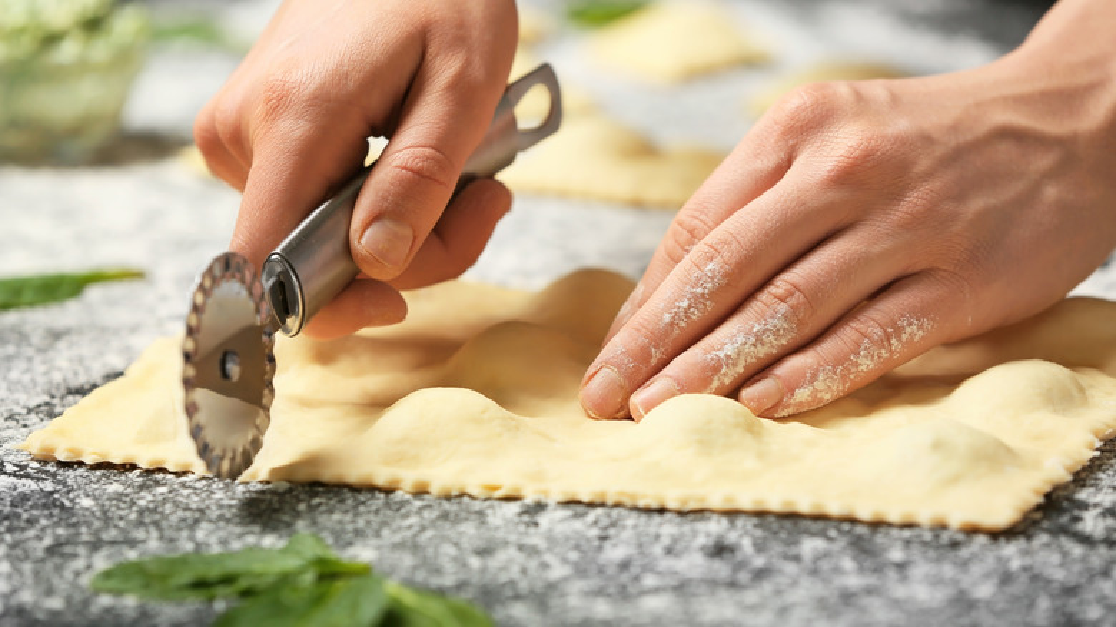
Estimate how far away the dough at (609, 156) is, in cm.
87.1
